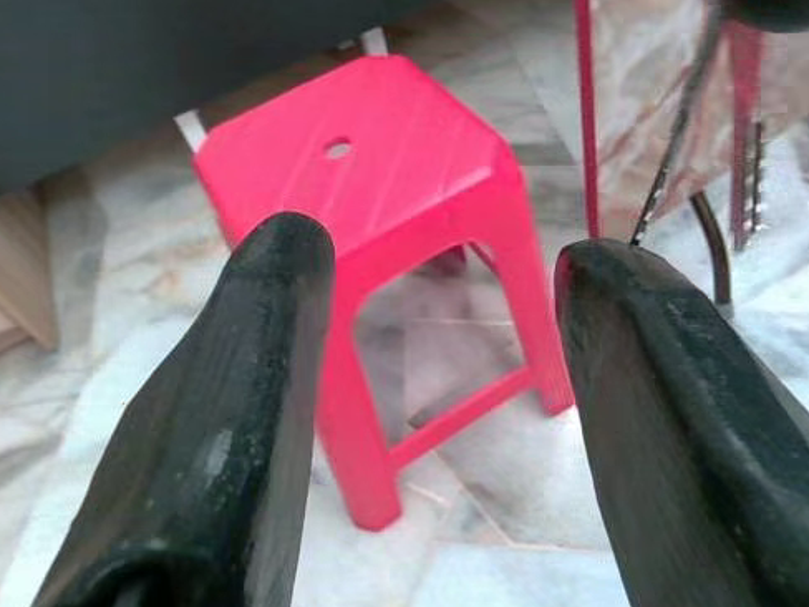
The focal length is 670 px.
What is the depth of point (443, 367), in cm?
98.6
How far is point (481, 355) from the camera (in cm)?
98.6
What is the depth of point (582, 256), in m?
0.097
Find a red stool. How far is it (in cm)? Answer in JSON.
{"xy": [357, 153], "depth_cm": 66.3}
